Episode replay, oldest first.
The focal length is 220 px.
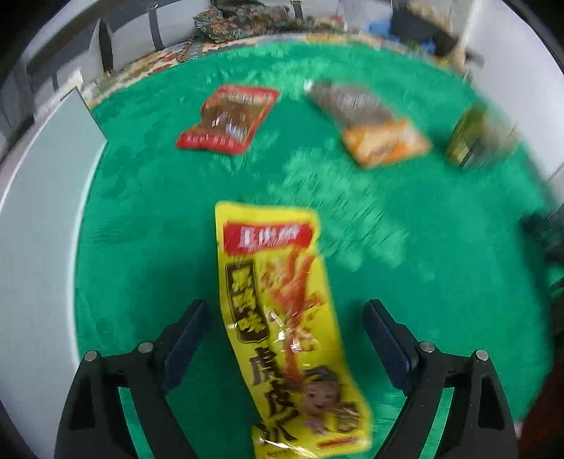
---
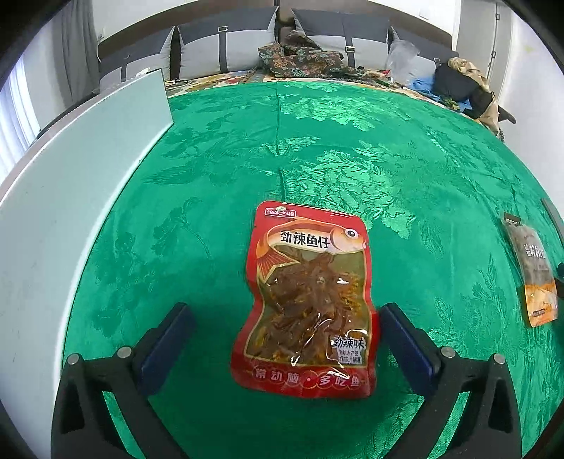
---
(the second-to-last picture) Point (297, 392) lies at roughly 0.094 metres from the camera.
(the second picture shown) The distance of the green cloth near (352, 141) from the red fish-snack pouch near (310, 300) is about 0.196 metres.
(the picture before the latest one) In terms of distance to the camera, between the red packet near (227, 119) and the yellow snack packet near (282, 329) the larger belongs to the red packet.
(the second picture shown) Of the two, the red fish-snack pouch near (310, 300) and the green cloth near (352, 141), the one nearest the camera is the red fish-snack pouch.
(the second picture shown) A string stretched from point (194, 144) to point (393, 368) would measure 0.280 metres.
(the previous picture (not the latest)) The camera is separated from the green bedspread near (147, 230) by 0.142 metres.
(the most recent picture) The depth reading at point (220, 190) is 0.170 metres.
